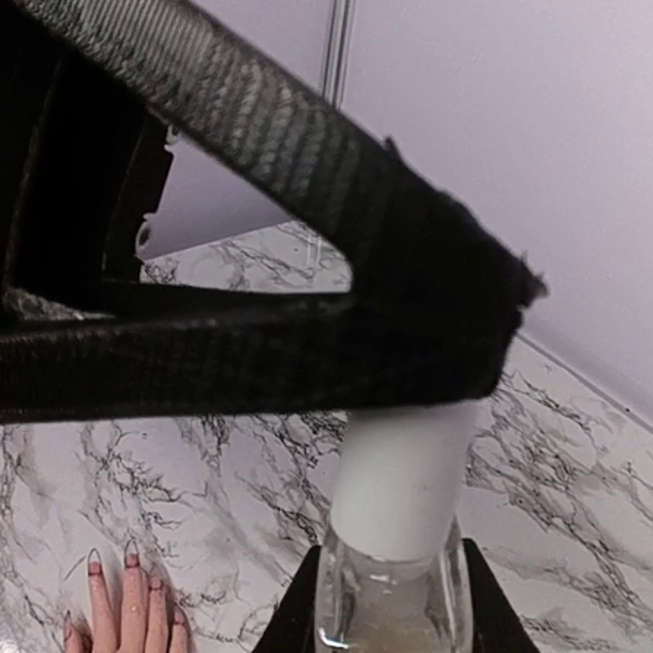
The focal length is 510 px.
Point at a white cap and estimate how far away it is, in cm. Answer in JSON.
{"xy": [404, 456], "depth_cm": 5.6}
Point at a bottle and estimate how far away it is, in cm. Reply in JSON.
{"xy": [391, 587], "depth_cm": 6.5}
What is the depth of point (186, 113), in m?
0.044
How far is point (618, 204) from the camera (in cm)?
54.5
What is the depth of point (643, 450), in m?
0.521
